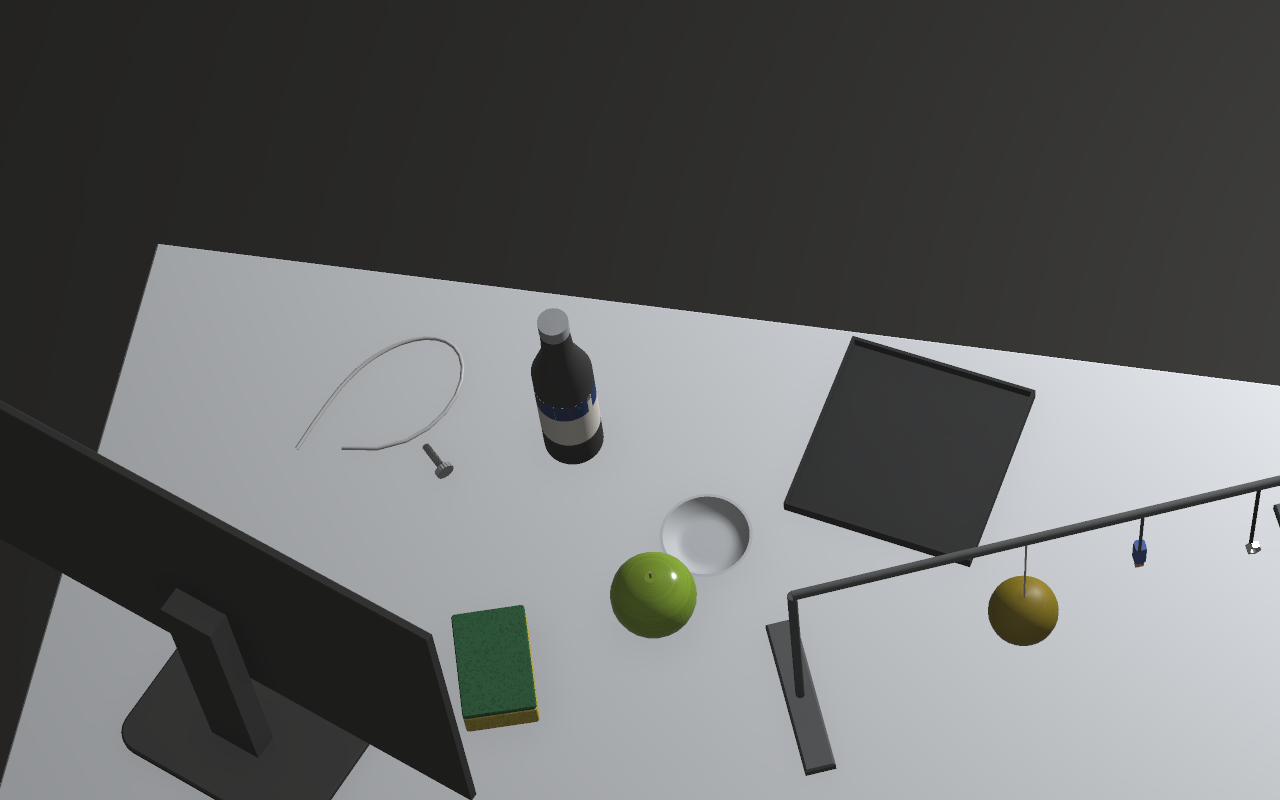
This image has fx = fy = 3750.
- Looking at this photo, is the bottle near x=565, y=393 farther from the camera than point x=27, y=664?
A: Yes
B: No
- B
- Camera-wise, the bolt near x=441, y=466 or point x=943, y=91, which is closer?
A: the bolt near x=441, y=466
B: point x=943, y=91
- A
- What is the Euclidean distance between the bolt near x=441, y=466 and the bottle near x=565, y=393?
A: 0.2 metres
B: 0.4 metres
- A
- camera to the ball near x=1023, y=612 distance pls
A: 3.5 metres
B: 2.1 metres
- A
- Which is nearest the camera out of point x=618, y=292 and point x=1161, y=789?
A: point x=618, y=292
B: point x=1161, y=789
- B
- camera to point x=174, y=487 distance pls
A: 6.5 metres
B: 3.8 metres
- B
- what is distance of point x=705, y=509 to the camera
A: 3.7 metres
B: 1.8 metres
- A
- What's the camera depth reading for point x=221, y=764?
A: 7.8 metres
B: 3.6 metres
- B
